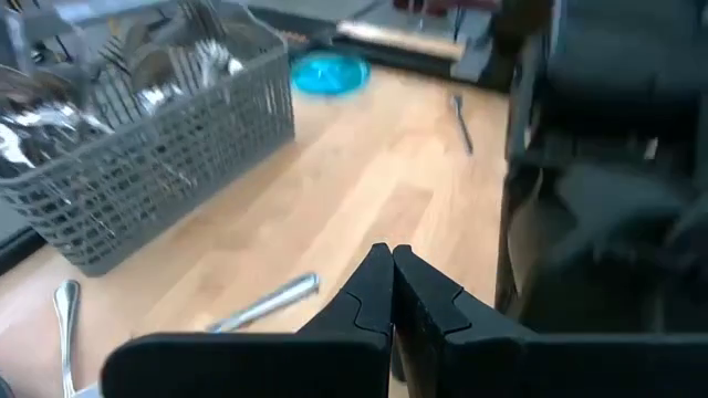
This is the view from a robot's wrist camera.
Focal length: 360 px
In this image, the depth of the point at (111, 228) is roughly 13.6in.
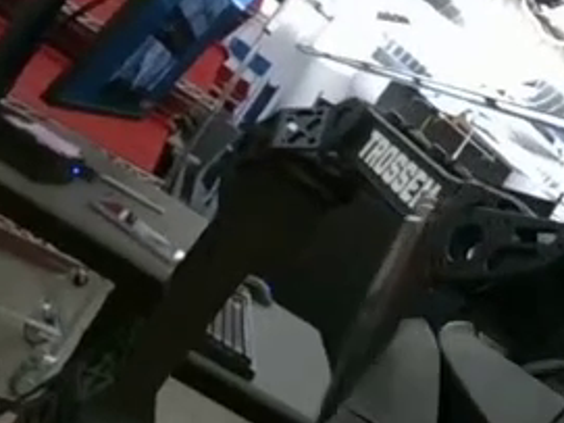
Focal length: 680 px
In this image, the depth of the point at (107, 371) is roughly 22.3in.
